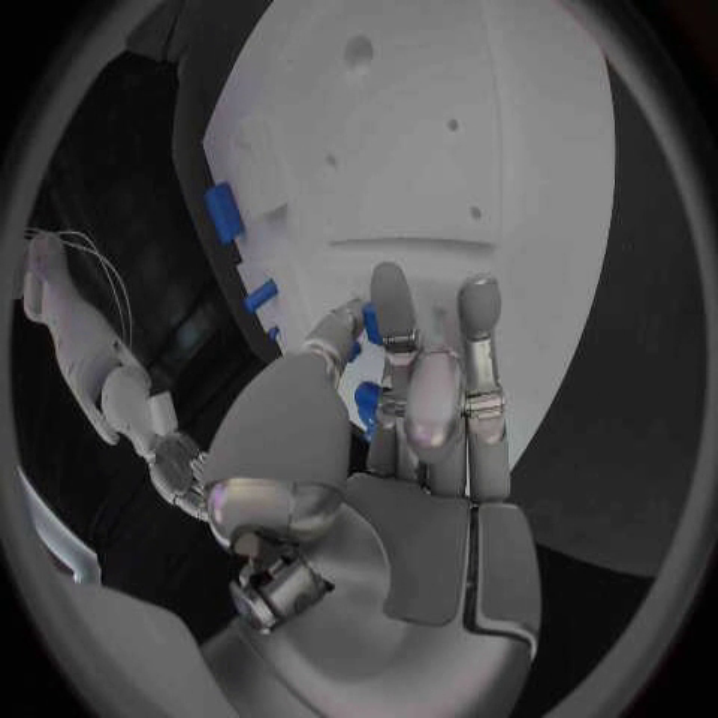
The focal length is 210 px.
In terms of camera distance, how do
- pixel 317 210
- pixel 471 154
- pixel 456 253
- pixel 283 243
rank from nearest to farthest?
pixel 471 154
pixel 456 253
pixel 317 210
pixel 283 243

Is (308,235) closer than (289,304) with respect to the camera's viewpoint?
Yes

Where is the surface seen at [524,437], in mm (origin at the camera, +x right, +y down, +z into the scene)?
(120, 47, 119)

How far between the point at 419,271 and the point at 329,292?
3.64 inches

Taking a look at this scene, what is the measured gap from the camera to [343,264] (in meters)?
0.142

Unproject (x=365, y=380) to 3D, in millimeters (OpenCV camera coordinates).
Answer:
(3, 19, 220)

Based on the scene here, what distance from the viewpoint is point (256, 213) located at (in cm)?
14.3

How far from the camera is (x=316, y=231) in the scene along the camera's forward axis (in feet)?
0.472

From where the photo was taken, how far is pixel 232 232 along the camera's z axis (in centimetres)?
20.1

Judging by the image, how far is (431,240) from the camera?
97 millimetres

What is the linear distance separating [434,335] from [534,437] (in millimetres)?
102

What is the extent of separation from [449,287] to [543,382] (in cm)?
7.4

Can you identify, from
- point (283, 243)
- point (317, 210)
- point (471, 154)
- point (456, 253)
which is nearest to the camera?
point (471, 154)

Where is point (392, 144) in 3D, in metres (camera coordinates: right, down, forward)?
(0.014, -0.080, 0.074)

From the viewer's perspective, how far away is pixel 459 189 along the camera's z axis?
0.227 feet

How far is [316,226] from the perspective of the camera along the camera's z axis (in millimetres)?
141

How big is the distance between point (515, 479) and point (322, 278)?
0.770 ft

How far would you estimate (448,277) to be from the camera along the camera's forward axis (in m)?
0.095

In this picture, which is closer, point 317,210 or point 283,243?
point 317,210

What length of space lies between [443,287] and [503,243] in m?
0.036

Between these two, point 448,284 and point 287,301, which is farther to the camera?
point 287,301

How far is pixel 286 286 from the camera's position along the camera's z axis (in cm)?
19.7

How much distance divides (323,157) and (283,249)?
0.105 meters
